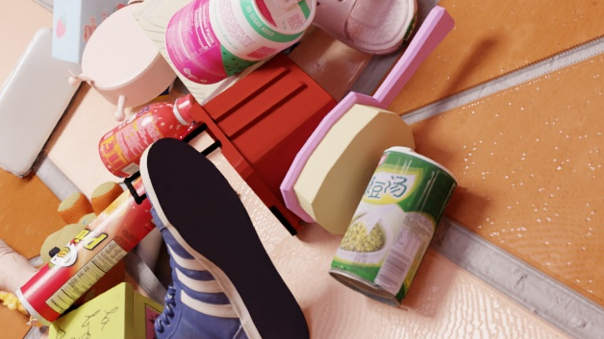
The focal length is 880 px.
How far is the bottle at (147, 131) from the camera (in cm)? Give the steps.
Edge pixels: (103, 165), (196, 101)
True size across the view ≈ 13.5 cm
Size in pixels = √((196 − 103)² + (165 − 101)²) = 113 px
Distance from the camera = focal length × true size / size in pixels = 880 × 13.5 / 113 = 105.1 cm
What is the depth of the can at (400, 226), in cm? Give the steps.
Edge pixels: (425, 156), (363, 294)
True size across the view ≈ 12.7 cm
Size in pixels = √((425 − 363)² + (294 − 156)²) = 151 px
Distance from the camera = focal length × true size / size in pixels = 880 × 12.7 / 151 = 74.0 cm
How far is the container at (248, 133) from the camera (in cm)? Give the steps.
Edge pixels: (180, 129), (300, 232)
True size across the view ≈ 15.5 cm
Size in pixels = √((300 − 180)² + (232 − 129)²) = 158 px
Distance from the camera = focal length × true size / size in pixels = 880 × 15.5 / 158 = 86.3 cm
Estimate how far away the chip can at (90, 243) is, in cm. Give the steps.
Edge pixels: (29, 313), (147, 195)
True size across the view ≈ 17.6 cm
Size in pixels = √((147 − 29)² + (313 − 195)²) = 167 px
Distance from the camera = focal length × true size / size in pixels = 880 × 17.6 / 167 = 92.7 cm
